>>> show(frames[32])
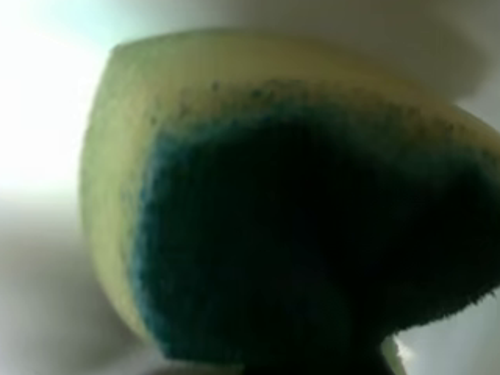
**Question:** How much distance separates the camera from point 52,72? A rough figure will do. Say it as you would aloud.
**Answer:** eight centimetres

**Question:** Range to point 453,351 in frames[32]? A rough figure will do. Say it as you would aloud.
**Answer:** thirteen centimetres

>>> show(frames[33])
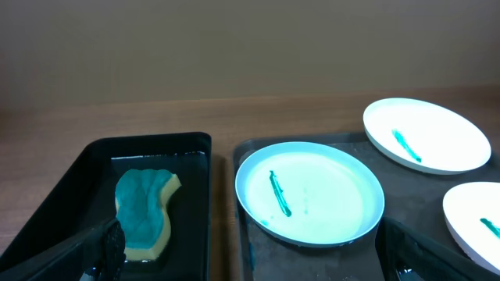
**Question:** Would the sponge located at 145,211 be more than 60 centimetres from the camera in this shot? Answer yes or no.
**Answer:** no

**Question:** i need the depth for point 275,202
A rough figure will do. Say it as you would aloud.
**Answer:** thirty-two centimetres

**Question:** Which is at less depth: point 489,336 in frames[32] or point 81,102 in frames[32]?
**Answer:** point 81,102 in frames[32]

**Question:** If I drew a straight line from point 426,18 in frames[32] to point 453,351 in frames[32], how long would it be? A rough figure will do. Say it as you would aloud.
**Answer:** nine centimetres

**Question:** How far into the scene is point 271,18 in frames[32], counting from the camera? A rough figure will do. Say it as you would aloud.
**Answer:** eight centimetres

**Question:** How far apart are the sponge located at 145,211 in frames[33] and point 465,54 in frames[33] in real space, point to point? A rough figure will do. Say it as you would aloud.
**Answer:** seventy-seven centimetres

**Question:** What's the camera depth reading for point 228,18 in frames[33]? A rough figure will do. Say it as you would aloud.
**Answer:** fifty-one centimetres

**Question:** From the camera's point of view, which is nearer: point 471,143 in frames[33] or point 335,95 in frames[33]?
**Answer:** point 471,143 in frames[33]

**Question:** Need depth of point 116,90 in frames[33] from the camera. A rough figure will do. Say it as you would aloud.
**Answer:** fifty-seven centimetres

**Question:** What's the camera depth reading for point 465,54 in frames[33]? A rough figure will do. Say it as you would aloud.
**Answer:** sixty-one centimetres

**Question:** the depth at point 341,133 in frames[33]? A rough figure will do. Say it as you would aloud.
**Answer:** forty-four centimetres

